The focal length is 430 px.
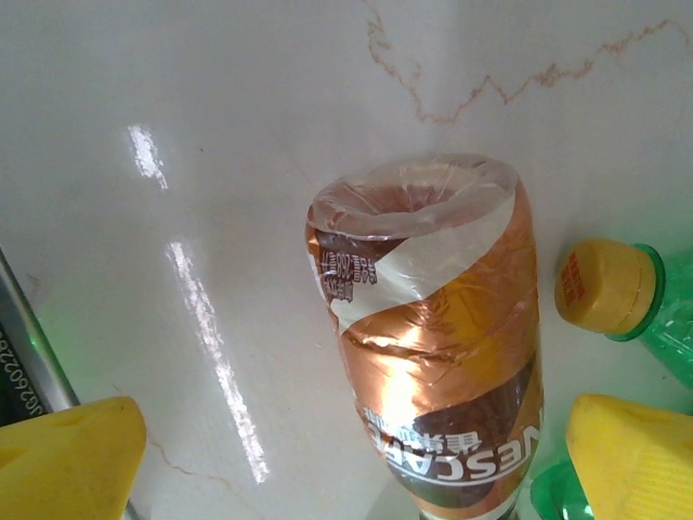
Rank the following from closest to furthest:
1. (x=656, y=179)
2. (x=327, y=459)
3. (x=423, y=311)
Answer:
(x=423, y=311)
(x=656, y=179)
(x=327, y=459)

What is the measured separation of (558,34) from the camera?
13.4 centimetres

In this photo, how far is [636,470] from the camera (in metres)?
0.072

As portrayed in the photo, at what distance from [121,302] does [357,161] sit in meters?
0.097

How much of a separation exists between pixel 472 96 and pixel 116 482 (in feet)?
0.465

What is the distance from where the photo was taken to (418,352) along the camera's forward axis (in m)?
0.093

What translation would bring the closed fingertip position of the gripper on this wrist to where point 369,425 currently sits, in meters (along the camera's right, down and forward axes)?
(0.005, 0.011, 0.023)

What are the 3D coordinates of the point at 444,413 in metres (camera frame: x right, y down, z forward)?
(0.023, 0.036, 0.099)

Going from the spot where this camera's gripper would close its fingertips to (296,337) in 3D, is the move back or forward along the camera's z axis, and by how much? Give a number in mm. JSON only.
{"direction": "forward", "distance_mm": 64}

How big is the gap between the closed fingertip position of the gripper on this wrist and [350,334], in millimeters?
19

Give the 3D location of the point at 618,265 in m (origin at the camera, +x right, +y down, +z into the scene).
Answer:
(0.081, 0.002, 0.126)

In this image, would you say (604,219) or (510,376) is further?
(604,219)

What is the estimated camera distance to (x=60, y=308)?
0.150 m

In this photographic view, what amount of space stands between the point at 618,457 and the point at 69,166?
0.167 meters

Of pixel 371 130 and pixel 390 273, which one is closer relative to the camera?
pixel 390 273

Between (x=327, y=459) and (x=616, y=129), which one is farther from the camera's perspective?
(x=327, y=459)

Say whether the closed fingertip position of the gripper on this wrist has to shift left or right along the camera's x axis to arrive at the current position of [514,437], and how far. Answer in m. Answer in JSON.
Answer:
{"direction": "right", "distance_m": 0.040}

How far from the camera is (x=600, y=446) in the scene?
0.269ft

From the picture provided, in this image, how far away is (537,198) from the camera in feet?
0.486

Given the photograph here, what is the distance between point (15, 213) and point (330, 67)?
11.5 cm

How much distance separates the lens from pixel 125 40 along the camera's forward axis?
0.129 metres

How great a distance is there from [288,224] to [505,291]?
3.15 inches

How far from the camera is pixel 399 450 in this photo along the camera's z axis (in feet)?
0.364

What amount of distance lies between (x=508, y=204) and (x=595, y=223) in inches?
3.24

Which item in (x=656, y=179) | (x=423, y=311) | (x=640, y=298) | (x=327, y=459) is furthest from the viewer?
(x=327, y=459)

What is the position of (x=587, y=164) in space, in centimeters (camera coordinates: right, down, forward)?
(8.3, -3.3, 14.6)

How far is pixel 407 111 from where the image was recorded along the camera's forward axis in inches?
5.45
